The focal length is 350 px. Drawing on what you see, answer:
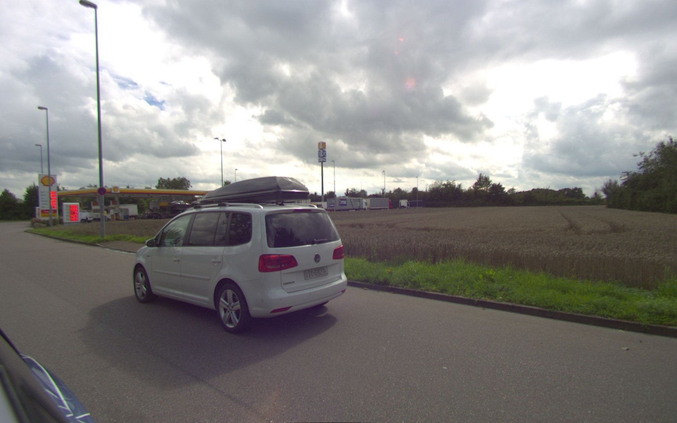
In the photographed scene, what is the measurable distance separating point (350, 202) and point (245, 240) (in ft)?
4.98

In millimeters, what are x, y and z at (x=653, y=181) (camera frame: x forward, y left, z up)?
(43440, -39532, 3534)

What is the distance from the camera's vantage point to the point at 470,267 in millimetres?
7147

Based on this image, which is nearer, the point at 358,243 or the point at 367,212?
the point at 358,243

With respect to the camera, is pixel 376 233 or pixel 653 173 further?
pixel 653 173

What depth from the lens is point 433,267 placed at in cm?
733

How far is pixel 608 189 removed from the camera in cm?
6770

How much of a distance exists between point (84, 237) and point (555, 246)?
25070mm

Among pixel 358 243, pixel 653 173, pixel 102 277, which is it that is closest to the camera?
pixel 358 243

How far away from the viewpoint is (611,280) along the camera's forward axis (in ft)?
20.1

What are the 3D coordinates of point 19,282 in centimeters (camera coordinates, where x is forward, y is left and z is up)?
(834, 743, -167)

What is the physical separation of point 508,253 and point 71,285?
9551mm

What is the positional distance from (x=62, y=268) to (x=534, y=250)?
42.1ft

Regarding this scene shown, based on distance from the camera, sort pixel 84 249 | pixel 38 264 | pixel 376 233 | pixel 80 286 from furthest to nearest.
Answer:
1. pixel 84 249
2. pixel 38 264
3. pixel 80 286
4. pixel 376 233

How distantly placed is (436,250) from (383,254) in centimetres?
437

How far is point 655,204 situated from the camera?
3668 centimetres

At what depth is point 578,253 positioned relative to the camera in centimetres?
694

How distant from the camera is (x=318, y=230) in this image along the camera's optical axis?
12.4ft

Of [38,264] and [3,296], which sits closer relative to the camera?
[3,296]

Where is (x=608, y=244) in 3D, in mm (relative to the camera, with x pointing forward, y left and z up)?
(8106, -6352, -753)

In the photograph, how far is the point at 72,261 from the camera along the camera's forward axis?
12522 mm

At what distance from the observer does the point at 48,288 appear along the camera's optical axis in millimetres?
7697

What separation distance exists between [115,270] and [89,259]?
382cm
